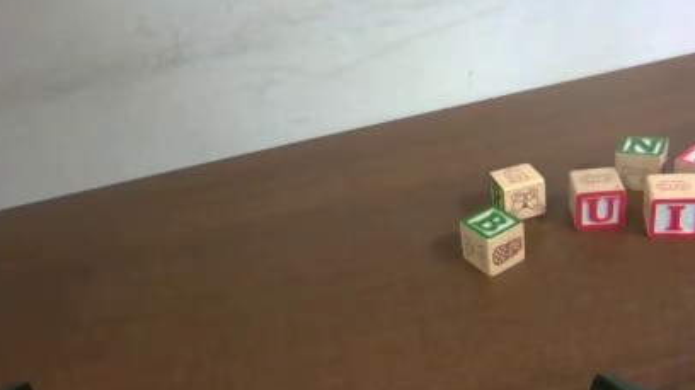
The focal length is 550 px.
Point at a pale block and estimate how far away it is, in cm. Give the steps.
Position in the image: (516, 184)
Edge pixels: (491, 191), (544, 191)
Apparent size = 544 - 491 = 53 px
Real size ≈ 3.6 cm
Depth = focal length × real size / apparent size = 550 × 3.6 / 53 = 37.4 cm
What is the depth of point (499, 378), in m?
0.295
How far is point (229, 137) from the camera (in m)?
0.629
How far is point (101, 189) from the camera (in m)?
0.650
